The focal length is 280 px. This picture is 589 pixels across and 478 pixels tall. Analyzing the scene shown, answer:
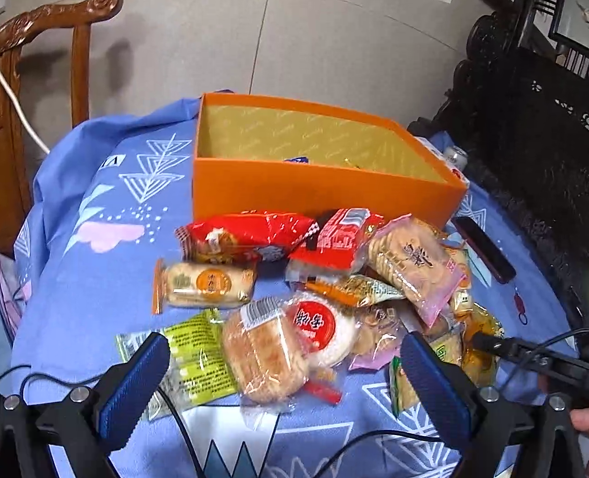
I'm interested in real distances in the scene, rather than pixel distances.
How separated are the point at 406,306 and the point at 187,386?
0.21 metres

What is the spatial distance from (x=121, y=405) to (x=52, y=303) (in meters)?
0.24

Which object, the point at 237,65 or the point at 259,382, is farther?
the point at 237,65

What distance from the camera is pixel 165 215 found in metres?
0.33

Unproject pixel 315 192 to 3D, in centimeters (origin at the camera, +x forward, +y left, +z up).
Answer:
(26.7, -2.0, 4.5)

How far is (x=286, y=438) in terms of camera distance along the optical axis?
0.18m

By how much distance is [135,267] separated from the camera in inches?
10.26

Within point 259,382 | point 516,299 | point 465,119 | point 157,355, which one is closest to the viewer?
point 157,355

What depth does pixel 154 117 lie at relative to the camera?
465 millimetres

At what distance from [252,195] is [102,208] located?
221 mm

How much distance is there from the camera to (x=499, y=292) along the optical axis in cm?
35.8

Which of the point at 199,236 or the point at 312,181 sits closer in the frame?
the point at 199,236

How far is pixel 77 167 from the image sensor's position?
353 mm

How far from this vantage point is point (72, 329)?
0.629 feet

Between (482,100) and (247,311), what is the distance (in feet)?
2.46

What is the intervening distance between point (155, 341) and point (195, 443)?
13.3cm

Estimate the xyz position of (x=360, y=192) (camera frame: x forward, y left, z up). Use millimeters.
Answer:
(280, -67, 48)

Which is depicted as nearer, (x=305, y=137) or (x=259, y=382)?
(x=259, y=382)

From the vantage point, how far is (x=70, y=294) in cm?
21.5

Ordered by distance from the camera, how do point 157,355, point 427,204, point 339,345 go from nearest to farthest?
point 157,355 → point 339,345 → point 427,204

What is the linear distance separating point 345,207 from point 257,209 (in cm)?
9.2

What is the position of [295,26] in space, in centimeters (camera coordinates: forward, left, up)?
(45.5, -0.6, 43.5)

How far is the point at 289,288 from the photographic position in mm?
284
